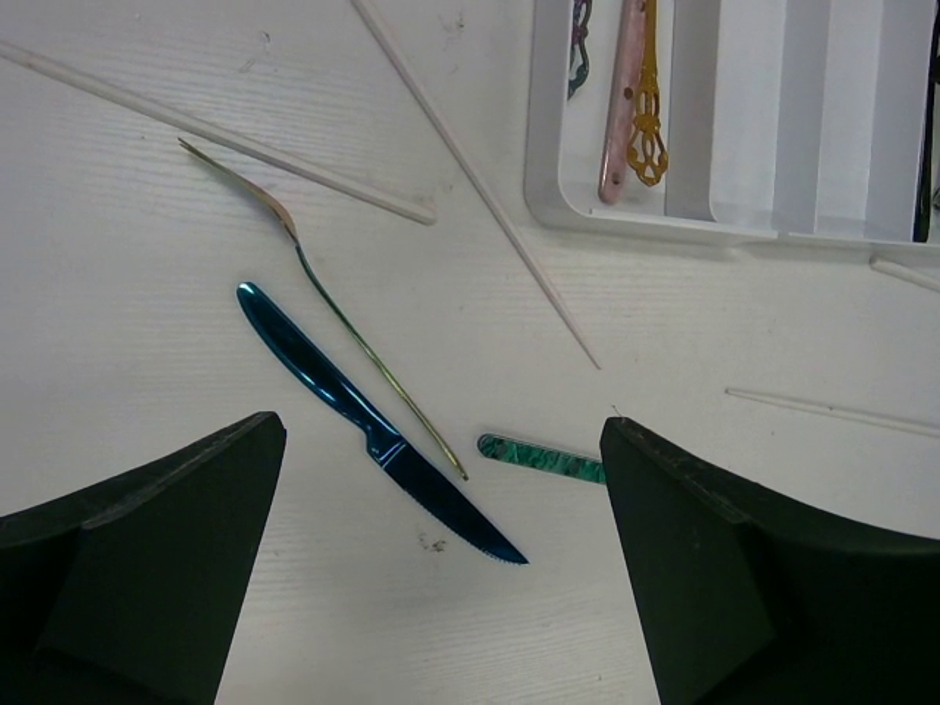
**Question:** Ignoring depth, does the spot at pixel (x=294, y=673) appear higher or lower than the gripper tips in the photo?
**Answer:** lower

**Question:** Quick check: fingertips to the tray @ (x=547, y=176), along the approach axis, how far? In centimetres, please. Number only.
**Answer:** 17.1

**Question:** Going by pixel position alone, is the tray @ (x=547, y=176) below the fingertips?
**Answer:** no

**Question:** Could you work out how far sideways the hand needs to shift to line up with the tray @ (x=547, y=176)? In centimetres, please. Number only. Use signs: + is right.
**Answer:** 4.6

